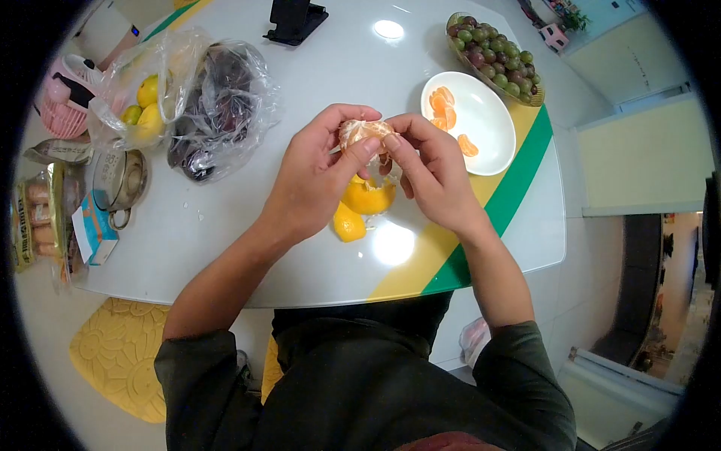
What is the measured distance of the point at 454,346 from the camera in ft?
3.684

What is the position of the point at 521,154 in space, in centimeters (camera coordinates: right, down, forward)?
(28.8, -14.2, 35.3)

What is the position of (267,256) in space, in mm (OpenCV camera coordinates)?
(-85, 22, 183)

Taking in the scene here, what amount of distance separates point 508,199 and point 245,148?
0.404m

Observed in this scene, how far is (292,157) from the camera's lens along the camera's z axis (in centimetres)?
17.6

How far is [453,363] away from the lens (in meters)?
1.132

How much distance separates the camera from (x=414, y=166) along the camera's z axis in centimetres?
20.4

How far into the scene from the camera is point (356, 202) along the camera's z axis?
10.53 inches

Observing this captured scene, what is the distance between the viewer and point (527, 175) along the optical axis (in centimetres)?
35.4

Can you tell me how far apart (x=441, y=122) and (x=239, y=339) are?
1179 mm

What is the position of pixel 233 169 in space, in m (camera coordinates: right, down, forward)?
(-0.175, -0.078, 0.258)

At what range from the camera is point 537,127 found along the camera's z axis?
0.363 metres

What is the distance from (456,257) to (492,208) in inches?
4.18

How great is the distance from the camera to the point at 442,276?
32.3 centimetres

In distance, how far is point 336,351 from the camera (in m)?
0.349

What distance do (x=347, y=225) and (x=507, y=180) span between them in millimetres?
286
